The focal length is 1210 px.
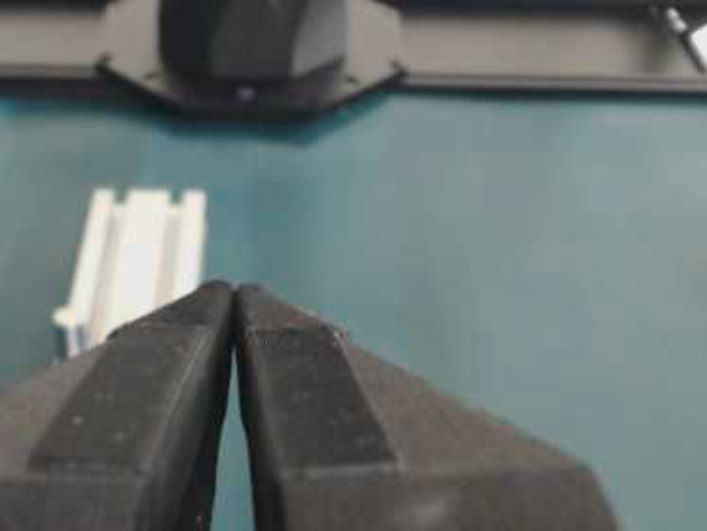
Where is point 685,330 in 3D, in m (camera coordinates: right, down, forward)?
(0.155, 0.031, 0.578)

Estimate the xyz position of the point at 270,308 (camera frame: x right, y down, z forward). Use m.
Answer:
(-0.010, 0.005, 0.149)

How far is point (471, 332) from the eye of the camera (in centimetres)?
56.4

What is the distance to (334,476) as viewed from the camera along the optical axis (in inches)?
3.72

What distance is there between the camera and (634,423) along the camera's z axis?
1.695 feet

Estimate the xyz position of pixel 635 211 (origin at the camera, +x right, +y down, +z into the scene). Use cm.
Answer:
(15.4, -3.0, 67.3)

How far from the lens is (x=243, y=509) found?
0.451 m

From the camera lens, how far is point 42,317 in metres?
0.554

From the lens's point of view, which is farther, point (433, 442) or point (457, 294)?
point (457, 294)

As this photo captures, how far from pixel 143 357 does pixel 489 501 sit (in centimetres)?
5.0

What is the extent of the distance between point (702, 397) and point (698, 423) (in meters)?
0.020

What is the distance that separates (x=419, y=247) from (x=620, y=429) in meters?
0.159

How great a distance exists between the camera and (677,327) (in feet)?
1.904

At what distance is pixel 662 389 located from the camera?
0.538 meters

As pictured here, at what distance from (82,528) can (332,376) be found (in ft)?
0.123

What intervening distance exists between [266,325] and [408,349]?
41.2 centimetres

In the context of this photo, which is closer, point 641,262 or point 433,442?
point 433,442

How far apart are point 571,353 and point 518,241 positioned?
9.9 centimetres

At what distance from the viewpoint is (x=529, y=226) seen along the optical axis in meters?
0.651

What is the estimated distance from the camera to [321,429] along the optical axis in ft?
0.345
